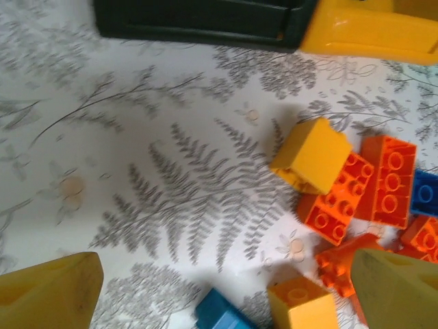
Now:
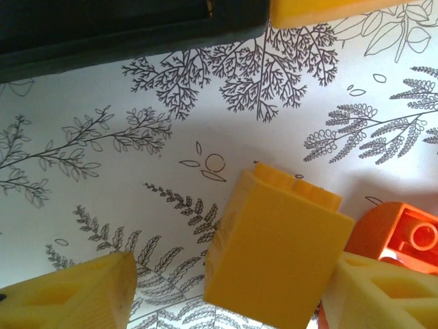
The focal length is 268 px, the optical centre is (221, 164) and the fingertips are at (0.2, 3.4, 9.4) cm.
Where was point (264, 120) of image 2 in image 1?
[279, 98]
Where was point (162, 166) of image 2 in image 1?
[225, 111]
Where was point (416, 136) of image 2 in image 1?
[348, 123]
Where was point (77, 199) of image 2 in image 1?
[175, 119]
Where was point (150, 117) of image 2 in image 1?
[223, 83]
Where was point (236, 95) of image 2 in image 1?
[267, 83]
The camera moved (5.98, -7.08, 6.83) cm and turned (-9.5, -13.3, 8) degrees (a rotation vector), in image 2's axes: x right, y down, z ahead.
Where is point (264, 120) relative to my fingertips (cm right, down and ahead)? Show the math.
In image 1: (279, 98)
Lens distortion: small
Corrected for the turn = (279, 98) rotated by (9.5, 13.3, -8) degrees = (340, 27)
Parallax in y = 27 - 120 = -93 px
Pixels from centre = 27 - 164 = -137 px
Depth = (focal length × move down - pixels from centre × move ahead) / parallax = (268 × (-7.08) - (-137) × 6.83) / (-93) = (-1897.44 - (-935.71)) / (-93) = -961.73 / (-93) = 10.3 cm
Right of the camera = (x - centre x) × depth / focal length = (264 - 221) × 10.3 / 268 = 1.7 cm
Down from the camera = (y - centre y) × depth / focal length = (120 - 164) × 10.3 / 268 = -1.7 cm
From the fingertips = (right, down, depth) - fingertips = (1.7, -1.7, 10.3) - (0.2, 3.4, 9.4) = (1.5, -5.1, 0.9) cm
Between the fingers? no
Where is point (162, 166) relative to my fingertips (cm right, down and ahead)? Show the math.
In image 1: (225, 111)
Lens distortion: small
Corrected for the turn = (225, 111) rotated by (9.5, 13.3, -8) degrees = (279, 56)
Parallax in x = 279 - 162 = 117 px
Pixels from centre = 279 - 221 = 58 px
Depth = (focal length × move right - pixels from centre × move ahead) / parallax = (268 × 5.98 - 58 × 6.83) / 117 = (1602.64 - 396.14) / 117 = 1206.5 / 117 = 10.3 cm
Right of the camera = (x - centre x) × depth / focal length = (162 - 221) × 10.3 / 268 = -2.3 cm
Down from the camera = (y - centre y) × depth / focal length = (166 - 164) × 10.3 / 268 = 0.1 cm
From the fingertips = (right, down, depth) - fingertips = (-2.3, 0.1, 10.3) - (0.2, 3.4, 9.4) = (-2.5, -3.3, 0.9) cm
Between the fingers? no
